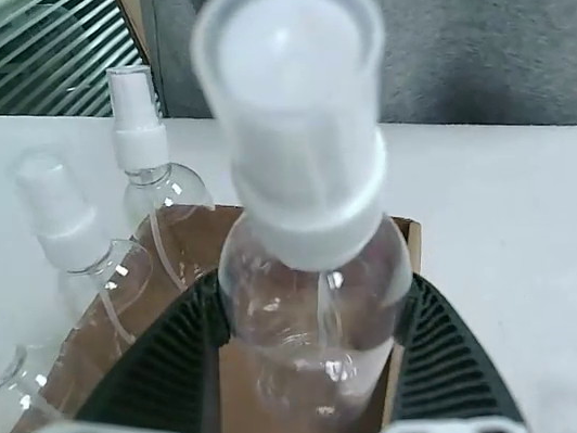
Which is farther from the spot the photo was taken from, the spot at pixel (415,396) or the gripped bottle seen at (312,290)?
1. the gripped bottle seen at (312,290)
2. the spot at pixel (415,396)
1
Along the viewing direction, how far away is the spot at pixel (104,404)?
1. 13 cm
2. 8 cm
2
Any idea how far the gripped bottle seen at (312,290) is from the spot at pixel (415,396)?
1. 3 cm
2. 2 cm
1
camera to the spot at pixel (536,365) longer than camera to the spot at pixel (205,430)?
1. No
2. Yes
2
Compute the depth of the spot at pixel (174,406) in camera coordinates.
1. 13 cm
2. 9 cm
2
The spot at pixel (413,288) — depth?
1. 4 cm
2. 13 cm
3. 7 cm
2
